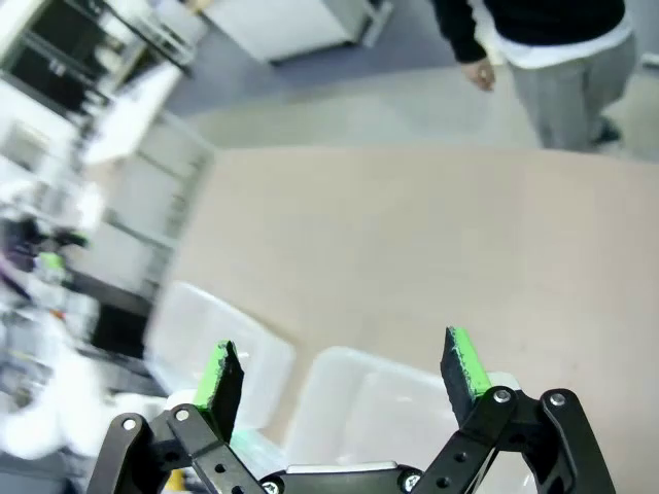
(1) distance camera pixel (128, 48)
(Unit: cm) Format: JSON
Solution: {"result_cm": 355.9}
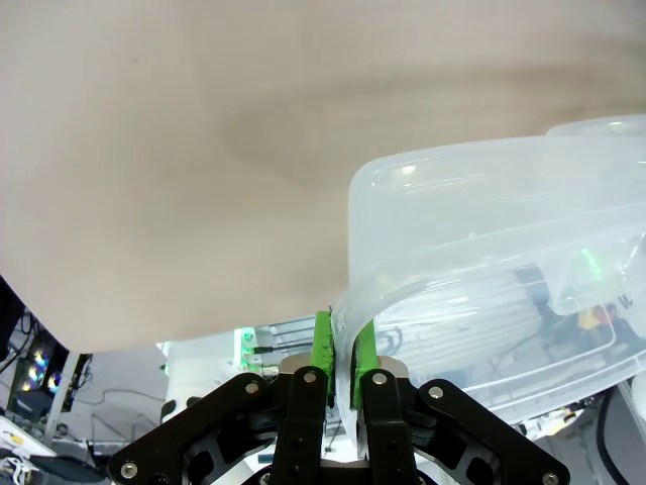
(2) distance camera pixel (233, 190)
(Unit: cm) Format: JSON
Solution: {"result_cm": 33.0}
